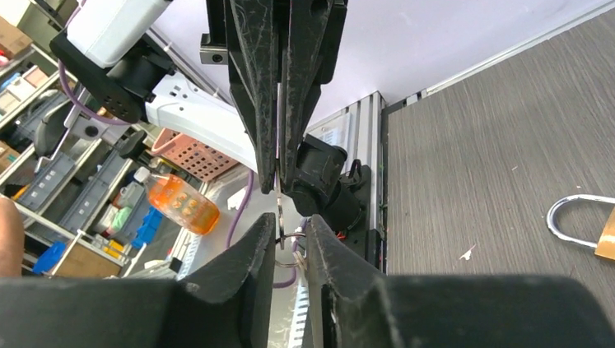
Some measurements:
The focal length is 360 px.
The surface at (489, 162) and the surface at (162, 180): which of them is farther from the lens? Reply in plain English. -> Farther: the surface at (162, 180)
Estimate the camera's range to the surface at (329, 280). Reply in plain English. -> I'd say 0.075 meters.
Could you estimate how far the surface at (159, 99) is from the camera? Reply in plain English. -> About 0.431 meters from the camera.
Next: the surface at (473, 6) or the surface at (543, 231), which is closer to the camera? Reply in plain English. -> I'd say the surface at (543, 231).
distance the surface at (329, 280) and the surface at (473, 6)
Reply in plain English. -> Straight line: 0.659 meters.
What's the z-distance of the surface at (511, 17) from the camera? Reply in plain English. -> Its depth is about 0.600 meters.
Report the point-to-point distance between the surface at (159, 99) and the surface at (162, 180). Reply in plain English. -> Roughly 0.366 meters in a straight line.
